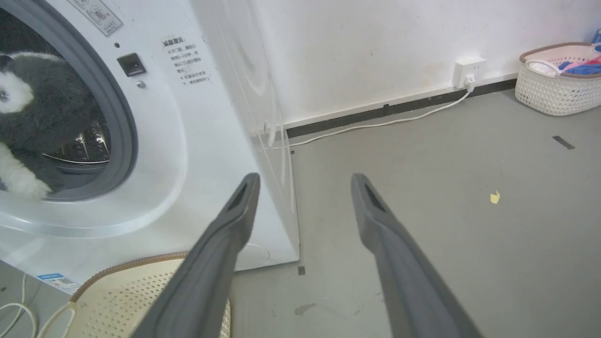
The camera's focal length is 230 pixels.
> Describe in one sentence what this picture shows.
A gripper's two grey fingers reach over a grey floor beside a white front-loading washer with a fluffy item inside, with baskets nearby and a cord plugged in at the wall.
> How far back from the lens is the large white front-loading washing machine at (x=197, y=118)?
Approx. 27.3 centimeters.
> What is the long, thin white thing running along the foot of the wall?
A power cord
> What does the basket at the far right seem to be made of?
Plastic
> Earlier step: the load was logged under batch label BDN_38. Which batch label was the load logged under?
BDN_38
